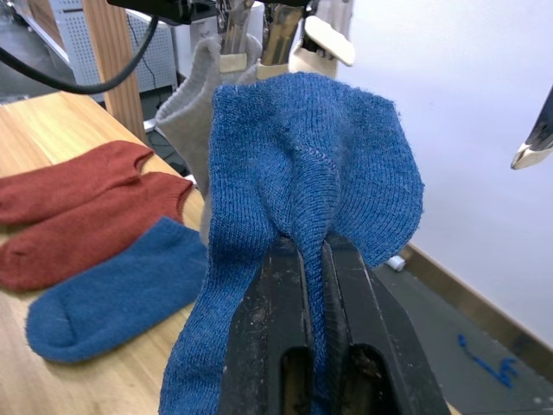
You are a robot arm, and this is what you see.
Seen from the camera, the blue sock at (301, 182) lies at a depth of 10 cm.
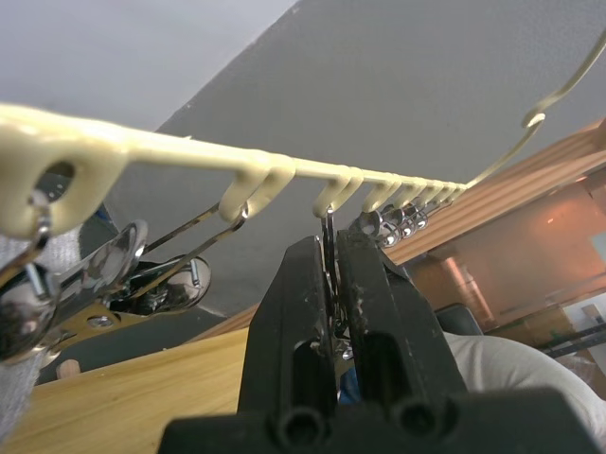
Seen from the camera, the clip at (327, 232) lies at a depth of 10 cm.
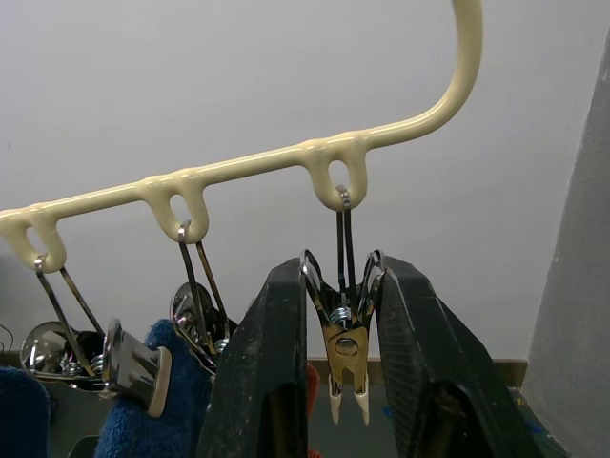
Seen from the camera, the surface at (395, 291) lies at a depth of 8 cm.
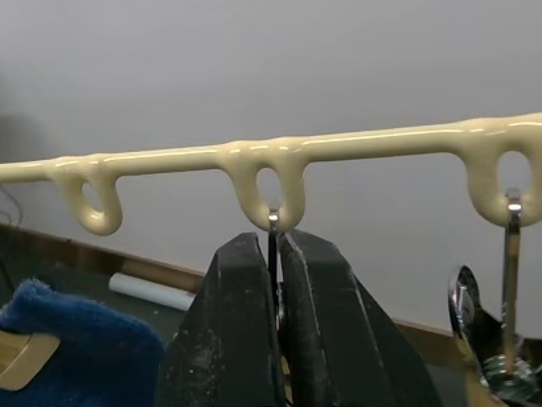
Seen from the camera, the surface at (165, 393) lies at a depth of 7 cm.
